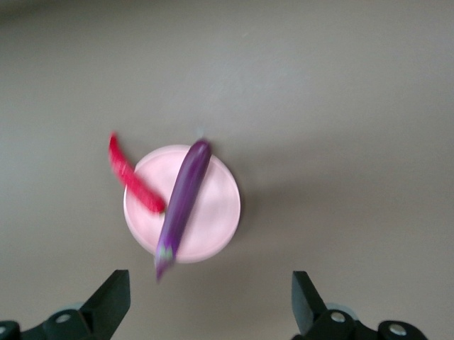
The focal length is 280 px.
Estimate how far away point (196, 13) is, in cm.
42.6
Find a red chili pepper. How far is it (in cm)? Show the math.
Position in the image: (122, 169)
Edge pixels: (109, 146), (157, 212)
Span in pixels = √((157 − 109)² + (212 − 146)²) = 82 px
Real span ≈ 14.2 cm
Distance from the camera = focal length × real span ÷ span in pixels = 280 × 14.2 ÷ 82 = 48.5 cm
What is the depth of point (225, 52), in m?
0.44
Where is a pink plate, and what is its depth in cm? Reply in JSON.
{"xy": [211, 226], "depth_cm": 49.4}
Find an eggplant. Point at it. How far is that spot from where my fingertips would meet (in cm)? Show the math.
Where the fingertips would meet: pixel (211, 276), depth ≈ 16.4 cm
Eggplant: pixel (194, 166), depth ≈ 42.7 cm
Ahead = object depth − fingertip depth = 42.7 − 16.4 = 26.3 cm
Right of the fingertips ≈ -4.3 cm
Down from the fingertips ≈ -7.3 cm
Straight-line distance = √(ahead² + right² + down²) = √(26.3² + (-4.3)² + (-7.3)²) = 27.6 cm
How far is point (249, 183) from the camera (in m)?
0.48
